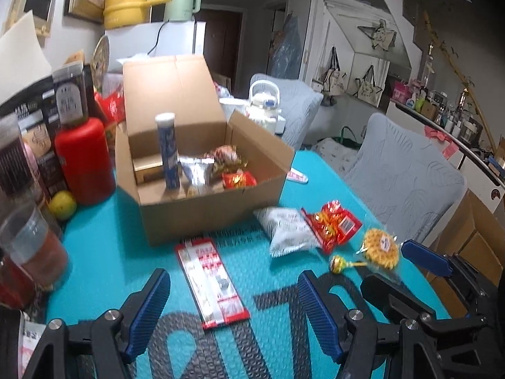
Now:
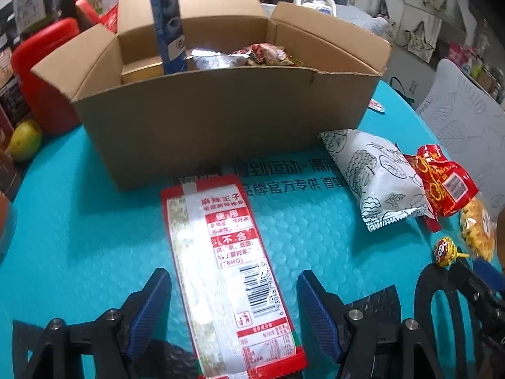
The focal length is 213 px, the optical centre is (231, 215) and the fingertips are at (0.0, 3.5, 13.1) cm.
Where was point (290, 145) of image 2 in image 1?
[237, 220]
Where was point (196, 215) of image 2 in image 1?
[193, 257]
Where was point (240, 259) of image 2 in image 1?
[215, 274]
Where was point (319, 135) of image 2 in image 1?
[252, 213]
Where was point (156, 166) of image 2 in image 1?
[172, 234]
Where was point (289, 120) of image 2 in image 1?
[235, 209]
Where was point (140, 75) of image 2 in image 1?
[147, 171]
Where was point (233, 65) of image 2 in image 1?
[205, 171]
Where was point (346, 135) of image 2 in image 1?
[265, 211]
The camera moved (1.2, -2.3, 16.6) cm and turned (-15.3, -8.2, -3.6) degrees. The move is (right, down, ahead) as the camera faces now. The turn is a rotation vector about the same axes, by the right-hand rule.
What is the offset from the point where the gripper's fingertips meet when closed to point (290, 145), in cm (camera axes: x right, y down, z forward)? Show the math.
In image 1: (237, 220)
Lens distortion: too large to triangulate
Estimated depth ≈ 16.7 cm
Right of the camera ≈ 4.9 cm
Down from the camera ≈ -5.9 cm
Offset = (right, down, depth) - fingertips = (4.9, -5.9, 16.7) - (0.0, 3.5, 13.1) = (4.9, -9.4, 3.6) cm
Would the fingertips close on that exact spot? no
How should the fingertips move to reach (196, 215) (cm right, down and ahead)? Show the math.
In image 1: (193, 257)
Lens distortion: small
Without the rotation = (193, 257) rotated by (15.3, 8.2, 3.6) degrees = (224, 198)
Parallax in x = 224 - 196 = 28 px
Pixels from centre = 224 - 231 = -7 px
Depth = (focal length * move right - pixels from centre * move ahead) / parallax = (213 * 1.2 - (-7) * 16.6) / 28 = (255.6 - (-116.2)) / 28 = 371.8 / 28 = 13.3 cm
Right of the camera = (x - centre x) * depth / focal length = (196 - 231) * 13.3 / 213 = -2.2 cm
Down from the camera = (y - centre y) * depth / focal length = (215 - 215) * 13.3 / 213 = 0.0 cm
Offset = (right, down, depth) - fingertips = (-2.2, 0.0, 13.3) - (0.0, 3.5, 13.1) = (-2.2, -3.5, 0.2) cm
Would the fingertips close on that exact spot? no
